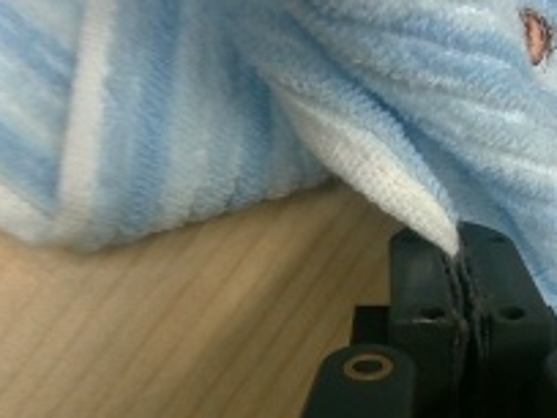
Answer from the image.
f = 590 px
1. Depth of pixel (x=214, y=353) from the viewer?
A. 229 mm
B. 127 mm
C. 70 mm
B.
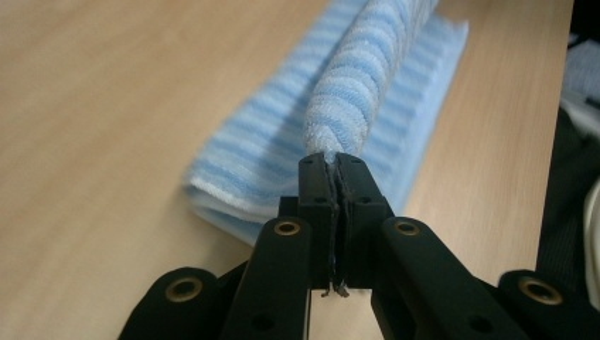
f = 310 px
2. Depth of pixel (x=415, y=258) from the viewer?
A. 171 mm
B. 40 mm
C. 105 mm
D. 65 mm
D.
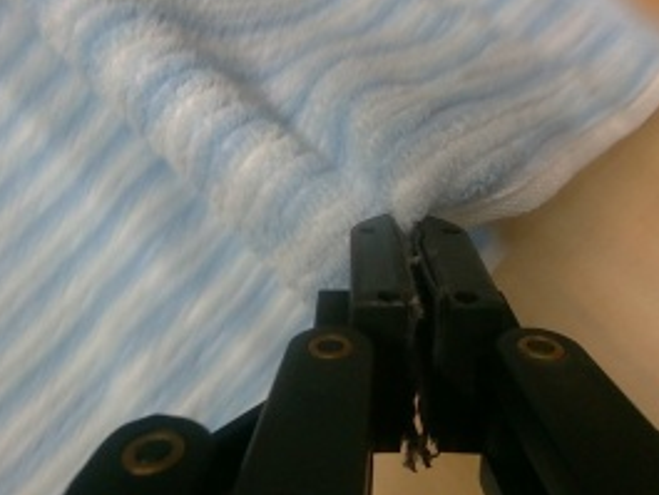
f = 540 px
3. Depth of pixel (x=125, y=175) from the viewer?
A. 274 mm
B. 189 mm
B.
